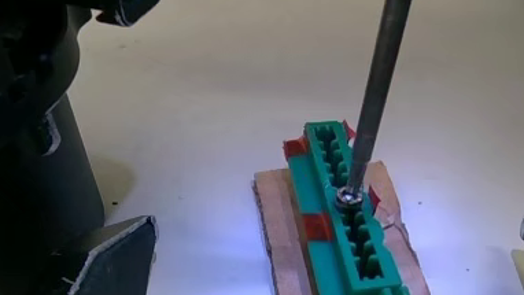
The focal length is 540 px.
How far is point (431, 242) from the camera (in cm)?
11.1
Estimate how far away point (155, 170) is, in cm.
12.1
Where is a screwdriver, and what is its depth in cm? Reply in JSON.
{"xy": [398, 3], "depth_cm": 6.9}
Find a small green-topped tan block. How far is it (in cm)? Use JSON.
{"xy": [358, 280], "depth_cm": 8.4}
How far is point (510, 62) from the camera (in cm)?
16.0
